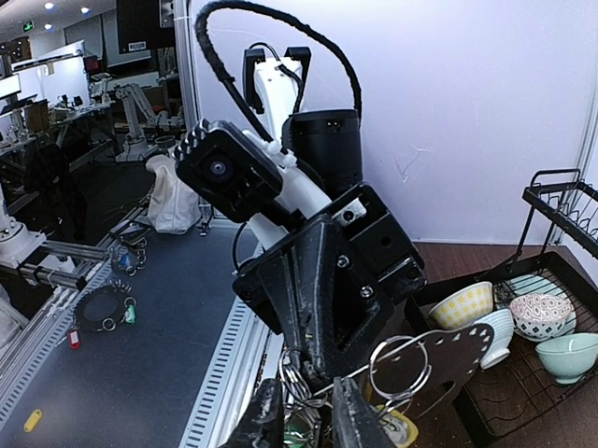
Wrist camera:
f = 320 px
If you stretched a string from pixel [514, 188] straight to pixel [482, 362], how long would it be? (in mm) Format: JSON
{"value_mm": 515}
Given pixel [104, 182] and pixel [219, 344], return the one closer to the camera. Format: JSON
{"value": "pixel [219, 344]"}
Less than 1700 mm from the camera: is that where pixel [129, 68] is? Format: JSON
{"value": false}
